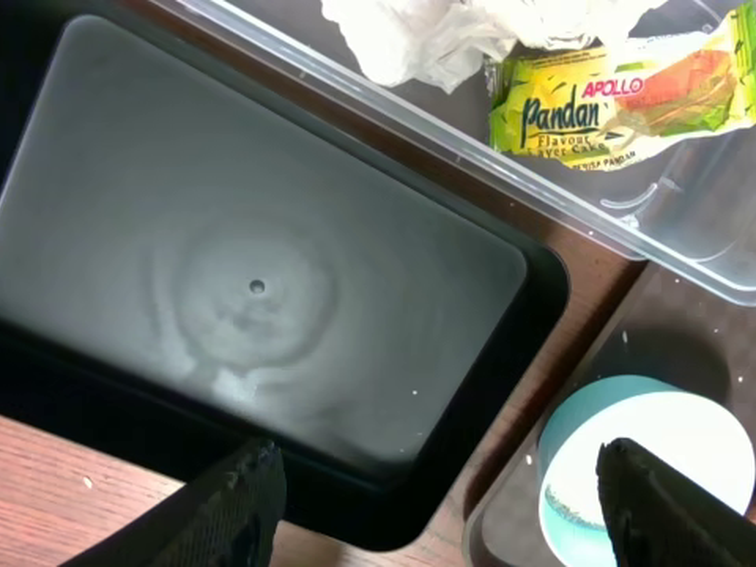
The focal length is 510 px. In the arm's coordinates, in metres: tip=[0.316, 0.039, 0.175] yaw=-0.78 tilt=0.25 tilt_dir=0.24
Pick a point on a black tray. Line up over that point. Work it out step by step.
Black tray: at (37, 385)
Going straight down, the gripper lands at: (391, 263)
Offset right in the image: about -0.181 m
Offset up in the image: about -0.058 m
Image right, in the arm's axes = (cos(yaw), sin(yaw)) = (cos(-0.78), sin(-0.78)) = (0.711, -0.703)
Image up, in the arm's axes = (-sin(yaw), cos(yaw)) = (0.703, 0.711)
Move = offset right * image right + offset up * image up = -0.181 * (0.711, -0.703) + (-0.058) * (0.703, 0.711) = (-0.169, 0.086) m
Target = tip + move = (0.316, 0.039) + (-0.169, 0.086) = (0.147, 0.125) m
Distance to move = sqrt((-0.169)^2 + 0.086^2) = 0.190 m
Lined up before moving (within 0.02 m)? 0.190 >= 0.02, so no
